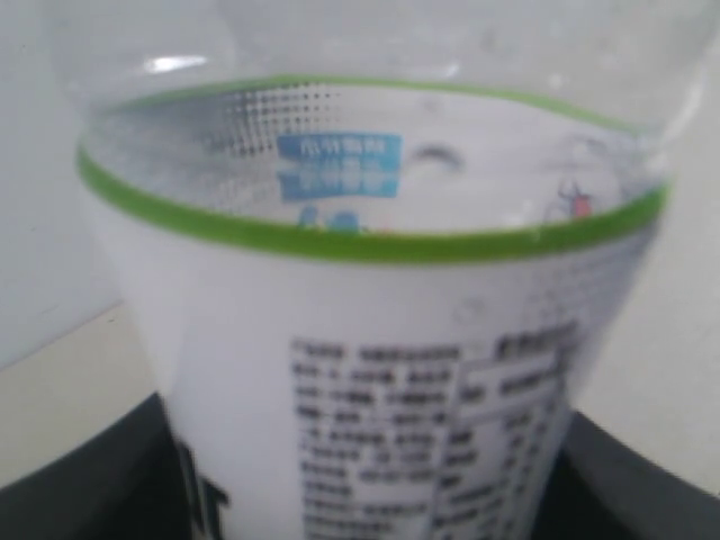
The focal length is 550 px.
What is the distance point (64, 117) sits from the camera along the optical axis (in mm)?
280

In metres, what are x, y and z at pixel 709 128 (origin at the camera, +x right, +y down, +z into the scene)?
(0.227, -0.075, 0.361)

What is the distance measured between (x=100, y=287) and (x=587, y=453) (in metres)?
0.301

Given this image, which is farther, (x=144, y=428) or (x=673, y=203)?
(x=673, y=203)

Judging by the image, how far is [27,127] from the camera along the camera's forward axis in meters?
0.270

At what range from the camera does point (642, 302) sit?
0.239m

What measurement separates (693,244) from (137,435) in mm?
268

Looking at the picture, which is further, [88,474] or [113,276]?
[113,276]

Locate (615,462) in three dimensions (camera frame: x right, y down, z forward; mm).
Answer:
(34, 29, 73)

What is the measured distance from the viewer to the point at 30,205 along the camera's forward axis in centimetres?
28.2

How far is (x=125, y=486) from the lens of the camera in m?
0.066

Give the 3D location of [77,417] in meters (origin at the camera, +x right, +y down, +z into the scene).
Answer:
(-0.126, 0.077, 0.250)

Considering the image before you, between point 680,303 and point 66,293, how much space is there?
0.303 m

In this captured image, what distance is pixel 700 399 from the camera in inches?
7.54

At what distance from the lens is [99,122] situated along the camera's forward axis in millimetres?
302

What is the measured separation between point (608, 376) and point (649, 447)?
3.2 cm

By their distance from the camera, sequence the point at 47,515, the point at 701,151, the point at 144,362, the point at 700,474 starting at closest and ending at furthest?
the point at 47,515 < the point at 700,474 < the point at 144,362 < the point at 701,151

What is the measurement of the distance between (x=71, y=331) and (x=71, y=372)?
0.041m

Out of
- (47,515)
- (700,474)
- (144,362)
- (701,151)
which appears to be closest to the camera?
(47,515)

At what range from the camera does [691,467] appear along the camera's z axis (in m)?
0.172

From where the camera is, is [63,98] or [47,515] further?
[63,98]

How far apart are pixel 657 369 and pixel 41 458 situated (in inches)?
9.76

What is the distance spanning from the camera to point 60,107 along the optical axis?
277 millimetres
